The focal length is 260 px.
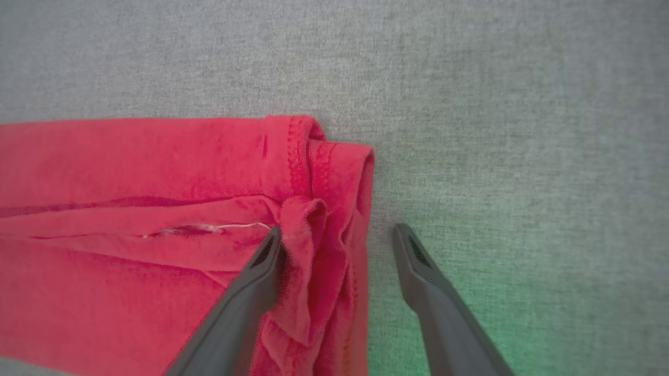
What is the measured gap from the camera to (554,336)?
0.083m

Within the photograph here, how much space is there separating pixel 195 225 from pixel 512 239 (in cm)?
11.9

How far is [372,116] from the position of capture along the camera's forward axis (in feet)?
0.336

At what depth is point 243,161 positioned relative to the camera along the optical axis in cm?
10.2

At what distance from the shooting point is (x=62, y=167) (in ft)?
0.379

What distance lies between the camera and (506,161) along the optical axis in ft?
0.301

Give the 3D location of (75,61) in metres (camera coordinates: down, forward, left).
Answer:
(-0.075, 0.148, 0.156)

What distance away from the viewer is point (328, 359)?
0.091m

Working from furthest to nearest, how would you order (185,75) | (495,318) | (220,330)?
(185,75)
(495,318)
(220,330)

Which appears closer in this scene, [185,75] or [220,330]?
[220,330]

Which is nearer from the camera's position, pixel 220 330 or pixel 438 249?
pixel 220 330

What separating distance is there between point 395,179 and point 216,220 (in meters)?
0.072

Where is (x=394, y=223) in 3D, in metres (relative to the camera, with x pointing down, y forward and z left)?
(0.014, 0.096, -0.023)

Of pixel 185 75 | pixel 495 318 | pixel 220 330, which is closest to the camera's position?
pixel 220 330

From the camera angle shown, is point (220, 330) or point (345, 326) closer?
point (220, 330)

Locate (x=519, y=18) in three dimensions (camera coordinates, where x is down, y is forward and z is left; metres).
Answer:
(-0.066, 0.099, -0.073)

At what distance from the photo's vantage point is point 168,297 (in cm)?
10.5

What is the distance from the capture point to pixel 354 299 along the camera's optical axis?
91 mm

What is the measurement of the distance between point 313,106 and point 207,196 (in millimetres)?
57

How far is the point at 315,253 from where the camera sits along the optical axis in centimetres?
9.4

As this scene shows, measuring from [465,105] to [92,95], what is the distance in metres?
0.189

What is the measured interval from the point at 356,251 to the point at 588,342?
0.270 feet

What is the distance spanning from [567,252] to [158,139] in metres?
0.162
